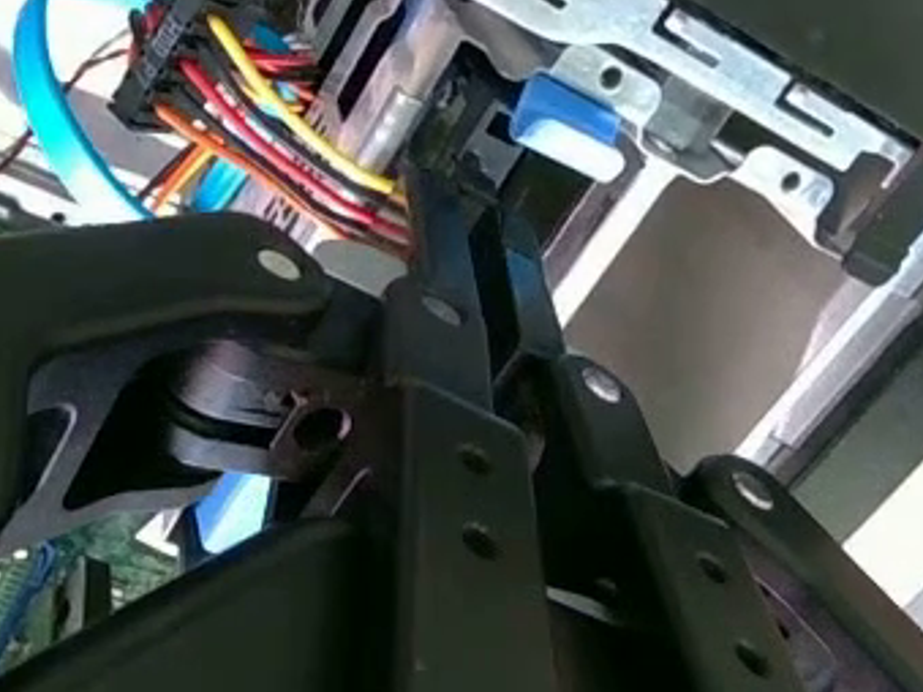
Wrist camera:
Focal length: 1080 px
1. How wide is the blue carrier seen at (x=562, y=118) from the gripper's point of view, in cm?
1.0 cm
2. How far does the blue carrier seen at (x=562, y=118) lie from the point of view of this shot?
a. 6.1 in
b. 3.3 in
a
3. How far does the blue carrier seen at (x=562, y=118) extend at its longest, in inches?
0.7 in
